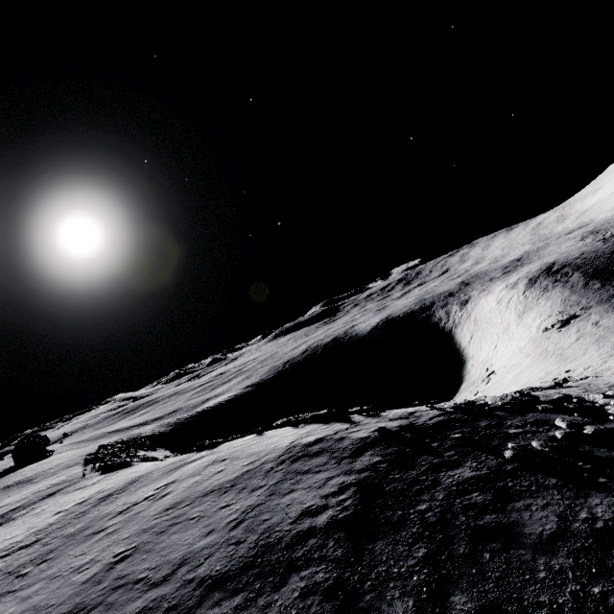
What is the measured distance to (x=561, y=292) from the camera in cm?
5506

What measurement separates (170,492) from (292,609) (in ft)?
37.9

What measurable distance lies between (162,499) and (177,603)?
8.29 metres

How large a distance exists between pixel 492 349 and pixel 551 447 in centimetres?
5729

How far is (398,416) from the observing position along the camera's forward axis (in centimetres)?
1828

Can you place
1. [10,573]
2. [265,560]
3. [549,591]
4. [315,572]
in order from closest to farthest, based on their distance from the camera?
[549,591], [315,572], [265,560], [10,573]

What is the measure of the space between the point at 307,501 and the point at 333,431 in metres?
6.11

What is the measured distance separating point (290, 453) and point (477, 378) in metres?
55.6

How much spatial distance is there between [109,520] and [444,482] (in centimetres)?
1692

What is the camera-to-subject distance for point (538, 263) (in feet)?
260

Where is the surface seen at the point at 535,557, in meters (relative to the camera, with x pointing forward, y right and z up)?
(7.50, 5.59, -6.13)

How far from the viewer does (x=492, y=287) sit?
256 feet

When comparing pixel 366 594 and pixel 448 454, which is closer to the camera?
pixel 366 594

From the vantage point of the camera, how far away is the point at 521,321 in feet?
192

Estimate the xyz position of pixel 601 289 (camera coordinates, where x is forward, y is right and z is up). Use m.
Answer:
(49.53, 47.44, 2.86)

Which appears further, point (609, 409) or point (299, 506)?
point (609, 409)

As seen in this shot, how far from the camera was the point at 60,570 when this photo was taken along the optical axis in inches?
508

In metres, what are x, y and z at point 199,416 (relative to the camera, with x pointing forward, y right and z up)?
(77.50, -27.25, -27.73)

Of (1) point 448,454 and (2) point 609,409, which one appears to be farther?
(2) point 609,409

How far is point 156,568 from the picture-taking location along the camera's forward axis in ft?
34.8

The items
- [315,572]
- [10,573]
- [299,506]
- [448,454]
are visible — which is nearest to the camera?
[315,572]

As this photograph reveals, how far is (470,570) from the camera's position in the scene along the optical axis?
7570mm

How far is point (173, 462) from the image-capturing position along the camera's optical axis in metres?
23.4
